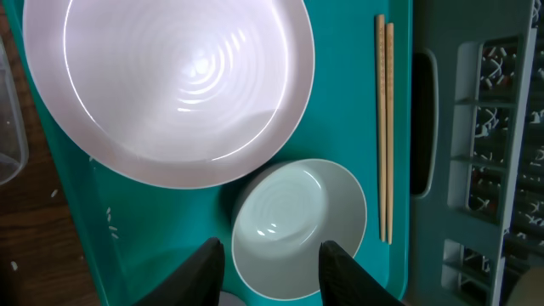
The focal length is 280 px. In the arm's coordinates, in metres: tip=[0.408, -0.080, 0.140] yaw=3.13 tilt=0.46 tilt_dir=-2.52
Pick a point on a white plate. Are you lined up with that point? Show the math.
White plate: pixel (172, 77)
Going straight down, the gripper lands at: (209, 166)
Error right in the picture ≈ -0.023 m
Error up in the picture ≈ 0.066 m
Picture right, in the arm's axes = (cos(yaw), sin(yaw)) = (cos(3.13), sin(3.13)) = (-1.000, 0.012)
Picture up, in the arm's axes = (-sin(yaw), cos(yaw)) = (-0.012, -1.000)
Move = error right · picture right + error up · picture up = -0.023 · (-1.000, 0.012) + 0.066 · (-0.012, -1.000) = (0.022, -0.066) m
Target = tip + move = (0.408, -0.080) + (0.022, -0.066) = (0.430, -0.146) m
Distance to move = √(0.022² + (-0.066)²) = 0.070 m
Lined up (within 0.02 m)? 0.070 ≥ 0.02, so no
